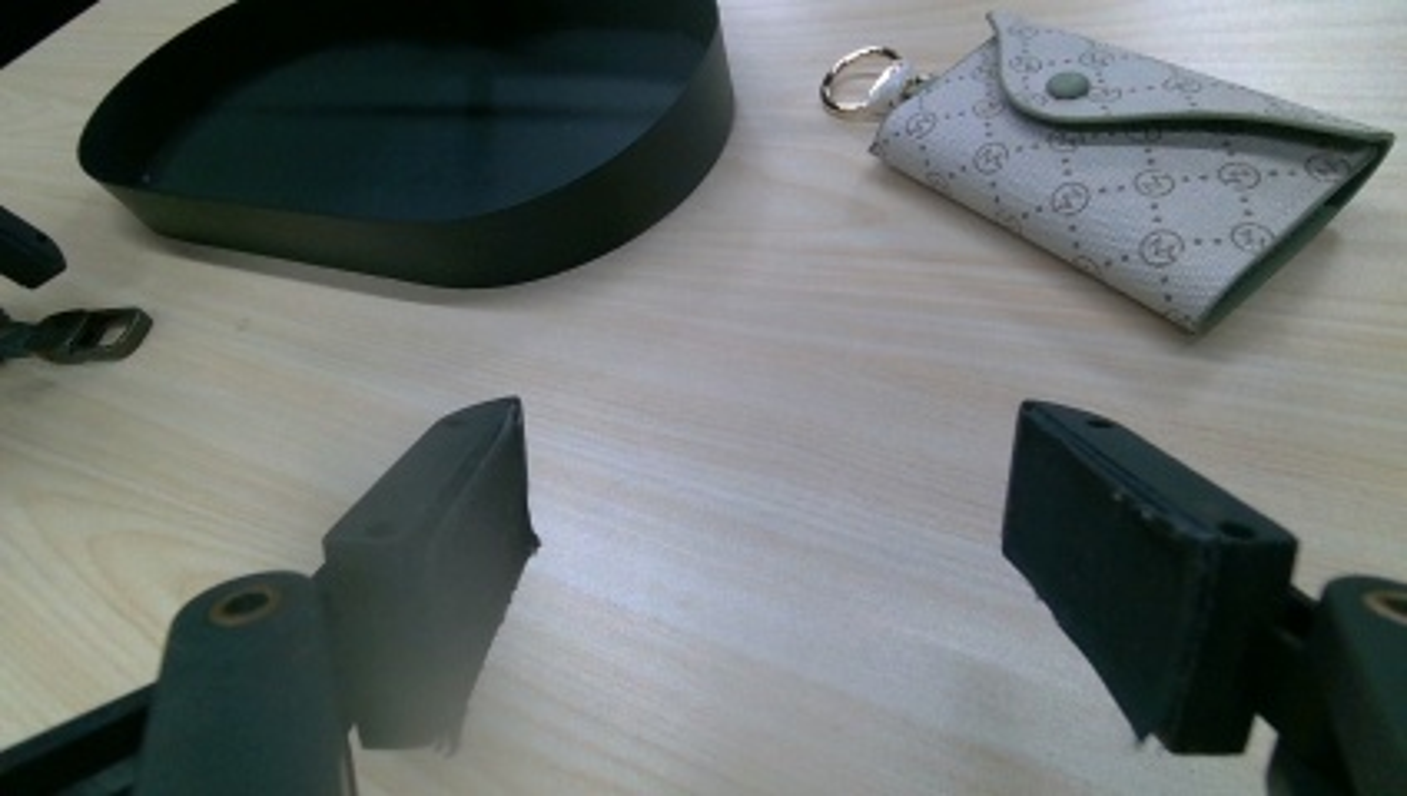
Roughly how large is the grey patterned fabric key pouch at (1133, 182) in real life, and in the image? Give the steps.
Physical size: about 15.0 cm
Edge pixels: (824, 85), (1308, 237)
Apparent size = sqrt((1308 - 824)^2 + (237 - 85)^2) = 507 px
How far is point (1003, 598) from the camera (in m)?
0.146
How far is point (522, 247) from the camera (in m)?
0.220
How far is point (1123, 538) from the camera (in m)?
0.074
